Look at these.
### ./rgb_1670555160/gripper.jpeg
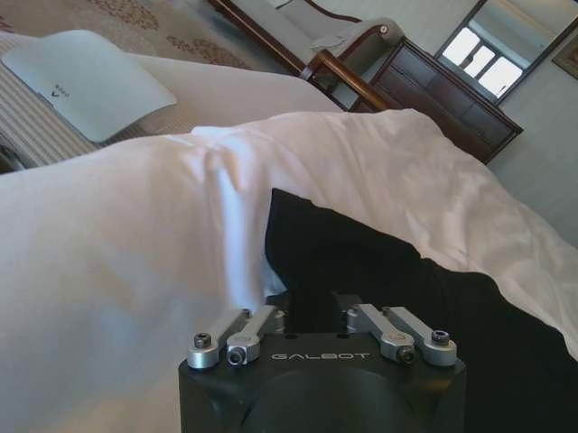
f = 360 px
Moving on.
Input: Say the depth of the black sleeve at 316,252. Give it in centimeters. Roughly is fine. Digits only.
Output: 25
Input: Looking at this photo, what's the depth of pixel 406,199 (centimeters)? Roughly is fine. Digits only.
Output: 52
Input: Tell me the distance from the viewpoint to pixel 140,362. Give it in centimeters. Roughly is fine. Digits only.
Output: 14
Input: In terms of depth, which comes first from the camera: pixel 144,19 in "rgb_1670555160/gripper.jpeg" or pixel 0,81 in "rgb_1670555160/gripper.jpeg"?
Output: pixel 0,81 in "rgb_1670555160/gripper.jpeg"
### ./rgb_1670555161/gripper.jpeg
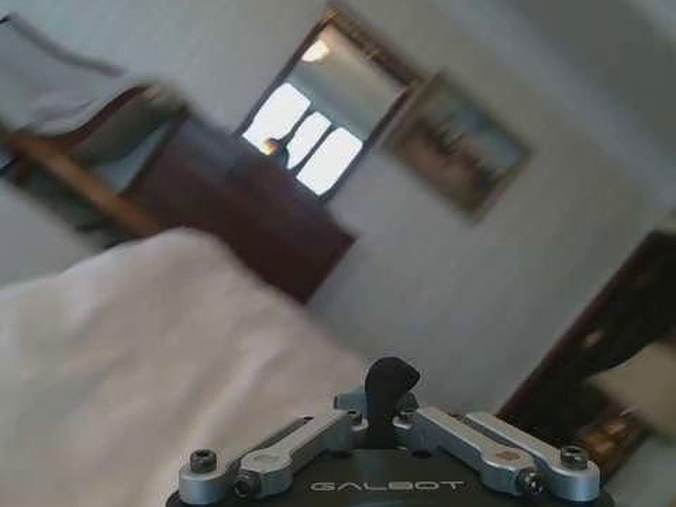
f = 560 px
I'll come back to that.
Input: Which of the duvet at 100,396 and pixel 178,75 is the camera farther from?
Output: pixel 178,75
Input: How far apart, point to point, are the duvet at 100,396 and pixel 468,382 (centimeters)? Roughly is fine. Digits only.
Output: 334
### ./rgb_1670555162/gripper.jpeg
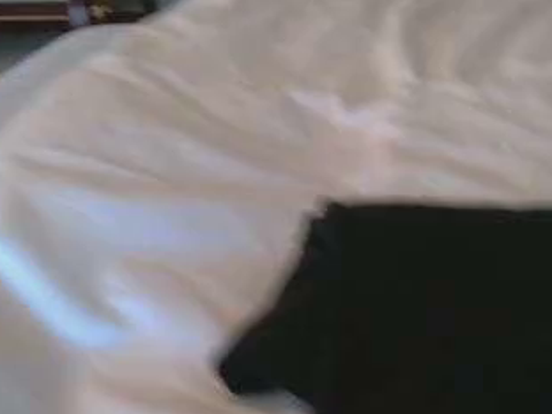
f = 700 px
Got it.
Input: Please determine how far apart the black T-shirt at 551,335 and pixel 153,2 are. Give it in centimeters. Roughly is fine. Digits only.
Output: 334
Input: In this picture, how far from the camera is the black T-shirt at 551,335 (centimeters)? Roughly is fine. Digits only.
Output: 27
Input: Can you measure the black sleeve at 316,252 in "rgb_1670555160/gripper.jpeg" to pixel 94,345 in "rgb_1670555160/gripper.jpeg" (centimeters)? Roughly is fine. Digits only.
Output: 15
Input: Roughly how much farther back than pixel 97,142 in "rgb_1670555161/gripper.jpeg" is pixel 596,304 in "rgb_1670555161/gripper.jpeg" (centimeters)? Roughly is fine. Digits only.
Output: 76
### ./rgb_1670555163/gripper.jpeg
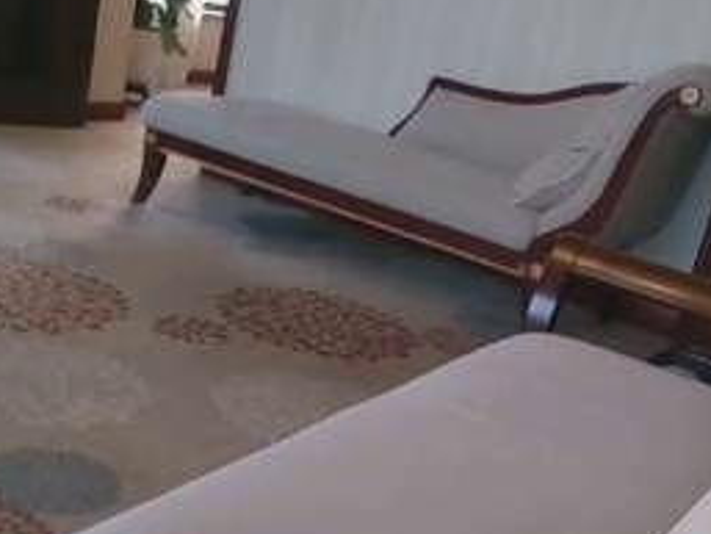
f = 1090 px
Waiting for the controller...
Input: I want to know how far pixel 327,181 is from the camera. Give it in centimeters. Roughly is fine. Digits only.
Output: 341
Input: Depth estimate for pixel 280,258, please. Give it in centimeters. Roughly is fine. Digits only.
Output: 348
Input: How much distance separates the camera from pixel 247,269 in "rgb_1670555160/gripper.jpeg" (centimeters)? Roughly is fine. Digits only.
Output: 22
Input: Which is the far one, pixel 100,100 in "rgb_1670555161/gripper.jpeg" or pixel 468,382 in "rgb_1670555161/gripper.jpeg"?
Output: pixel 468,382 in "rgb_1670555161/gripper.jpeg"
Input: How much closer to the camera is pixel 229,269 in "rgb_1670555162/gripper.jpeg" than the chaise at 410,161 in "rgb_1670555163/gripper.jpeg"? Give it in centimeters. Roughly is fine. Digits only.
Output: 319
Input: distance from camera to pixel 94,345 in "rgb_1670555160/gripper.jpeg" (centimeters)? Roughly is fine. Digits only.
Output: 13
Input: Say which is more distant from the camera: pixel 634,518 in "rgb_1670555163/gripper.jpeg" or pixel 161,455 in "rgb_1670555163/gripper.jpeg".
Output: pixel 161,455 in "rgb_1670555163/gripper.jpeg"
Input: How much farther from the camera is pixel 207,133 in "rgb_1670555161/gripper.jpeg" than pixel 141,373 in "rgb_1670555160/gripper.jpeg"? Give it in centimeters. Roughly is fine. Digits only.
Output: 274
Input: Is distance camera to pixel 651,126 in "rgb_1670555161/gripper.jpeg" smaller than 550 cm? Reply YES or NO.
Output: YES.
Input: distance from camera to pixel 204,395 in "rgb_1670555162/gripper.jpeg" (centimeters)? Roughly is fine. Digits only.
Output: 27
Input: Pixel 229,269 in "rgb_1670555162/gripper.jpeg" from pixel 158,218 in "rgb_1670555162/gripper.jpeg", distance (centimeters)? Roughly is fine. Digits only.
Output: 5
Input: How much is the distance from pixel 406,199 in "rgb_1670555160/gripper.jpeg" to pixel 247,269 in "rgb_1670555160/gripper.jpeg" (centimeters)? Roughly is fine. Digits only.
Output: 36
